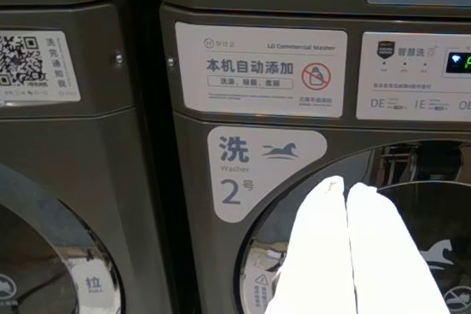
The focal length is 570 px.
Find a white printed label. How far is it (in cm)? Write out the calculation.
Location: (257, 71)
Opposite edges: (180, 67), (345, 75)
Apparent size = √((345 − 180)² + (75 − 67)²) = 165 px
True size ≈ 18.9 cm
Distance from the camera = focal length × true size ÷ apparent size = 570 × 18.9 ÷ 165 = 65.3 cm
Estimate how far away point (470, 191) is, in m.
0.759
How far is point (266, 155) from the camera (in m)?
0.714
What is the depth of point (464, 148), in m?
0.705
